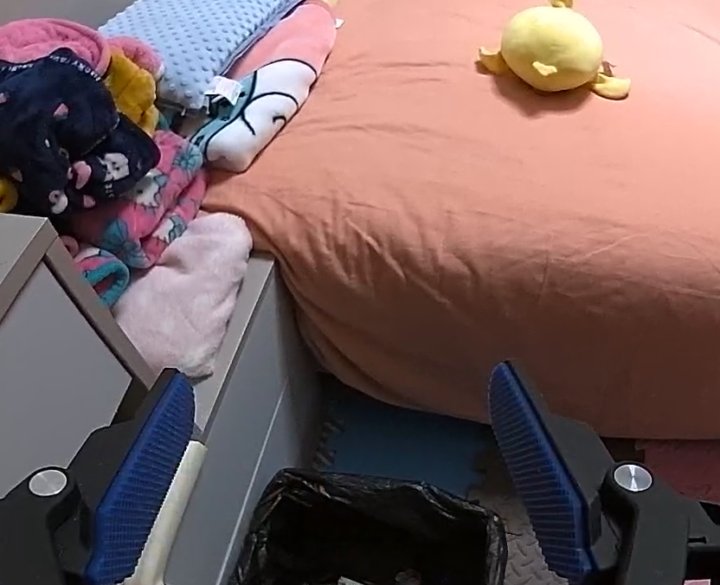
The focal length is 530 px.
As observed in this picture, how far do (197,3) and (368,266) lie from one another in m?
0.579

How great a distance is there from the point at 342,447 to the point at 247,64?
27.92 inches

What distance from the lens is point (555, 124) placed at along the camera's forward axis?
774mm

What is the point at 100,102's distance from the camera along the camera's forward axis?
1.716ft

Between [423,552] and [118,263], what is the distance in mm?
619

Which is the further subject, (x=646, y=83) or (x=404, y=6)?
(x=404, y=6)

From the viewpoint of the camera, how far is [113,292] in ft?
1.938

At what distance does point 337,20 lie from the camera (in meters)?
1.069

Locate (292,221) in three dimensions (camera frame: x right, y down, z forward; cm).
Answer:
(-9.1, -9.4, 70.8)

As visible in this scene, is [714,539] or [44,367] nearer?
[714,539]

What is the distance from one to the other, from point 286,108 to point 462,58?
0.364 meters

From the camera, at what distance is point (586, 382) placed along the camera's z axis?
749mm

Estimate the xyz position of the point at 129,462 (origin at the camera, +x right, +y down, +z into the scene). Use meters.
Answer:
(-0.040, 0.031, 0.084)

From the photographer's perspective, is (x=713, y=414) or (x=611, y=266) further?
(x=713, y=414)

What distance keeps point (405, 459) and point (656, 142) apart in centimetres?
70.0

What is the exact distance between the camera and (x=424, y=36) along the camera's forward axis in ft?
3.261

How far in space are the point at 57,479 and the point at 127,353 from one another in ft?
1.238

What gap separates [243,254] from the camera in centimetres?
67.9

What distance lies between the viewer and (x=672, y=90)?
2.664 feet

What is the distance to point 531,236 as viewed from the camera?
65.6 centimetres

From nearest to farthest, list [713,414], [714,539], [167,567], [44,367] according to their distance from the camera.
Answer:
[714,539] → [44,367] → [167,567] → [713,414]

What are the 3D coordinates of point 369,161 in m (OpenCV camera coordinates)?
(0.014, -0.188, 0.750)

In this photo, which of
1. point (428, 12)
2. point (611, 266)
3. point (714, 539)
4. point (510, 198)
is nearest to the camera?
point (714, 539)
